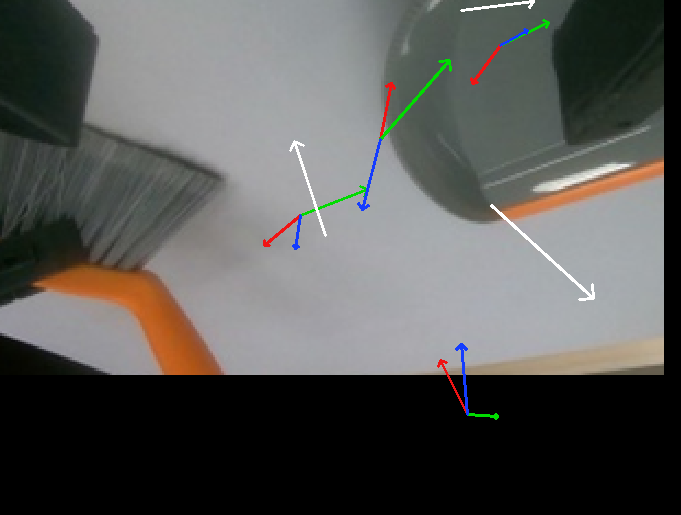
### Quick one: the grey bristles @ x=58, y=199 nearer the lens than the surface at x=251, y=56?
No

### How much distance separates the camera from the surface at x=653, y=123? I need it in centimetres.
Looks like 18.9 cm.

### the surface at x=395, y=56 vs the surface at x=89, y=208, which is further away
The surface at x=89, y=208.

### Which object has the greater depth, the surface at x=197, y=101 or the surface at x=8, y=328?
My answer is the surface at x=8, y=328.

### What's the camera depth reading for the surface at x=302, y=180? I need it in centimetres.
Around 26.7 cm.

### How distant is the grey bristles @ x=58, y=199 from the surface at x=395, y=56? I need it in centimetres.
They're about 18.1 cm apart.

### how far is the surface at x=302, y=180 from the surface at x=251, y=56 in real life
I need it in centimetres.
Roughly 7.9 cm.

